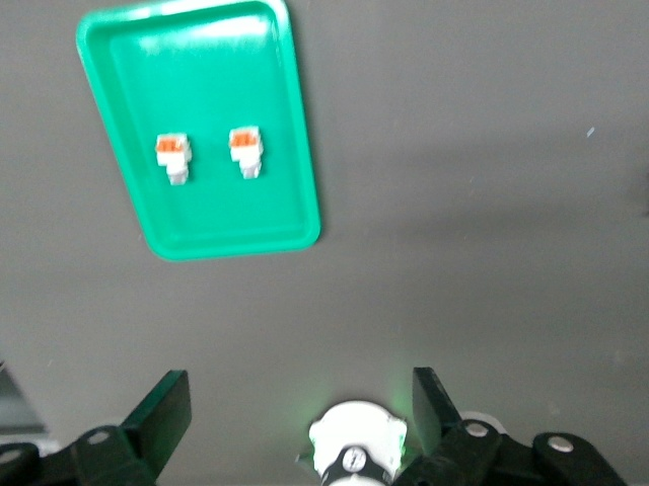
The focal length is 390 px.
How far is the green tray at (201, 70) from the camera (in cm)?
53.1
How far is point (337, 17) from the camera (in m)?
0.469
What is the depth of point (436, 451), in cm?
9.8
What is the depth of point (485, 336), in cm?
65.7
